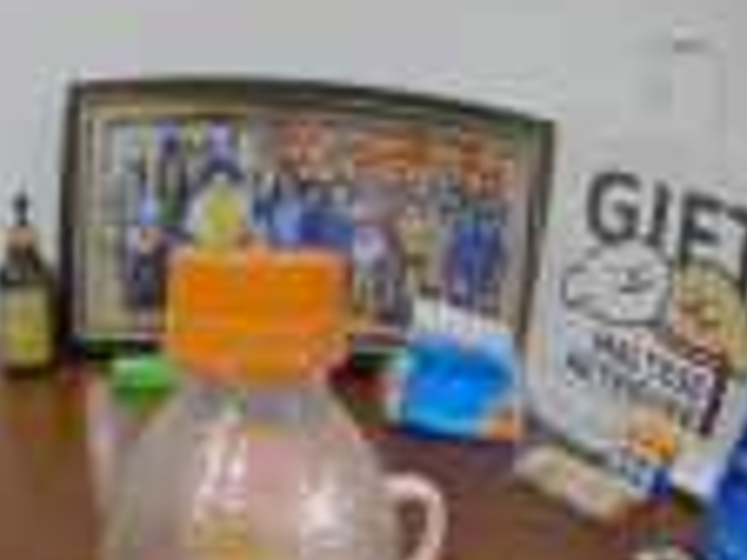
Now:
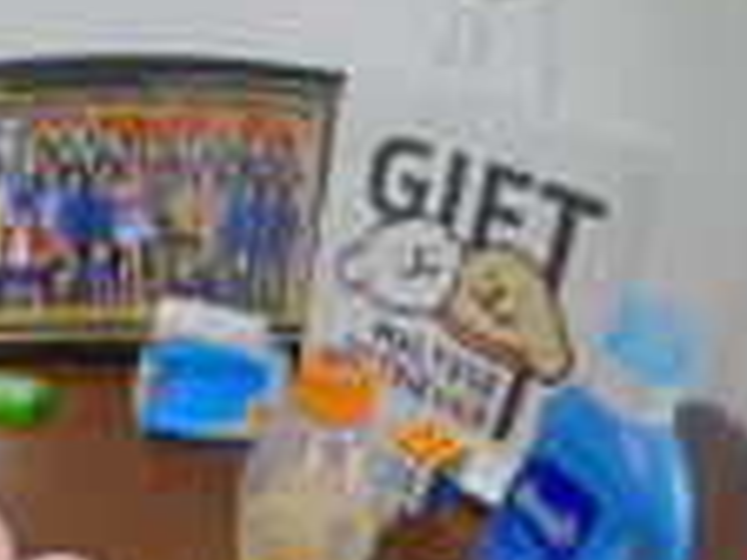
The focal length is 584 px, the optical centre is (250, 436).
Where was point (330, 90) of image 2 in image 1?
[533, 134]
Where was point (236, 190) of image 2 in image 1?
[457, 218]
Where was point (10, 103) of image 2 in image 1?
[247, 118]
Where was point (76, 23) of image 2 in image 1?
[301, 54]
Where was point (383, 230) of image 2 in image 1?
[602, 251]
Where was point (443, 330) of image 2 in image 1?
[655, 338]
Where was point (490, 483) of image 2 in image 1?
[697, 476]
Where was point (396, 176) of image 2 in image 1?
[610, 204]
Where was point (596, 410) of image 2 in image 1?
out of view
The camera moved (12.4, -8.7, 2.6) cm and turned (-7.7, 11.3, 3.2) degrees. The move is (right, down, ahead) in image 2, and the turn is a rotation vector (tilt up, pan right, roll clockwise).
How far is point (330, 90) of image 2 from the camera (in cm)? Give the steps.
In image 1: (533, 134)
Lens distortion: too large to triangulate
Depth by eye ≈ 57.5 cm
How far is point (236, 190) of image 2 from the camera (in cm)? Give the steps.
In image 1: (457, 218)
Lens distortion: too large to triangulate
Depth by eye ≈ 62.3 cm
